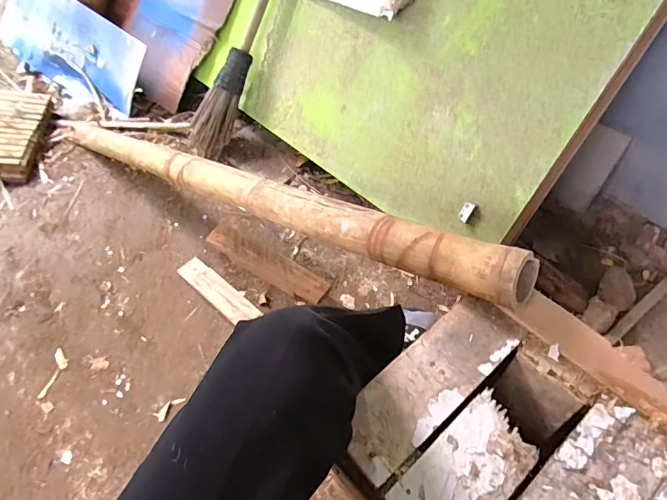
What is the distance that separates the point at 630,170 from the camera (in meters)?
1.051

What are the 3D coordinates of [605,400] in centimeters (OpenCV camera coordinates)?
(29.0, 16.0, 48.8)

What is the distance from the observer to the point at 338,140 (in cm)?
109.1

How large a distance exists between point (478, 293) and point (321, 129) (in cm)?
71.4

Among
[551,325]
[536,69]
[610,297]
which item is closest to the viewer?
[551,325]

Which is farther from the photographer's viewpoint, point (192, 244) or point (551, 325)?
point (192, 244)

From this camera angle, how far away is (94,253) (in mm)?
1111

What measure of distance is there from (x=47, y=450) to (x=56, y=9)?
1.539 meters

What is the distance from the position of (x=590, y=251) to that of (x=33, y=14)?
6.677 feet

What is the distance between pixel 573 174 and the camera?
3.538 ft

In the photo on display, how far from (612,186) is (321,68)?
75.7cm

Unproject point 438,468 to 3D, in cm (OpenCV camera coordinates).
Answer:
(10.5, 21.9, 45.9)

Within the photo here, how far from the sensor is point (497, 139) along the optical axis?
865 mm

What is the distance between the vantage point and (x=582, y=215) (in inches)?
43.51

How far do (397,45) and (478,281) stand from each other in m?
0.658

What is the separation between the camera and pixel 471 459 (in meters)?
0.462

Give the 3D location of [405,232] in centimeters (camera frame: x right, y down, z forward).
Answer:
(9.3, -2.3, 59.4)

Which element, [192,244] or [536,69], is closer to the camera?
[536,69]

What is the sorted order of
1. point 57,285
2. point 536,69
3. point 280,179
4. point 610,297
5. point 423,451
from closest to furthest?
point 423,451 → point 536,69 → point 610,297 → point 57,285 → point 280,179

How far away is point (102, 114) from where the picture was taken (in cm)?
144.4

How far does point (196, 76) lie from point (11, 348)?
0.890 m

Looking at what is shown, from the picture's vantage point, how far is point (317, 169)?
3.968 ft
